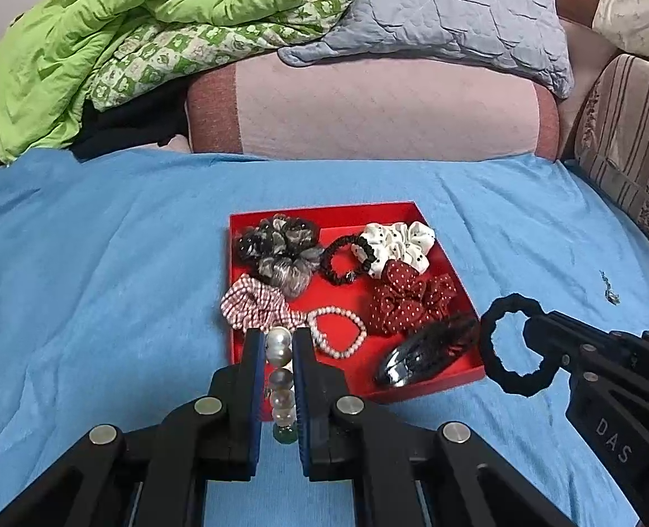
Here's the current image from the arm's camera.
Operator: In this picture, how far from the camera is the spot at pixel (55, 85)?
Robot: 41.7 cm
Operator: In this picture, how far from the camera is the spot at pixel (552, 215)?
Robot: 49.4 cm
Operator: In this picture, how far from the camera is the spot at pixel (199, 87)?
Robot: 52.2 cm
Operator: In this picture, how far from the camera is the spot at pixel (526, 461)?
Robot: 23.8 cm
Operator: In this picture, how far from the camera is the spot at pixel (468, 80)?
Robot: 56.1 cm
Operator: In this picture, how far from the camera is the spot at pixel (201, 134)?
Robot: 56.4 cm
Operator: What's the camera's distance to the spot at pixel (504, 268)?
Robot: 40.9 cm
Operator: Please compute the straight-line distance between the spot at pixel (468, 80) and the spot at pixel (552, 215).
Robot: 30.0 cm
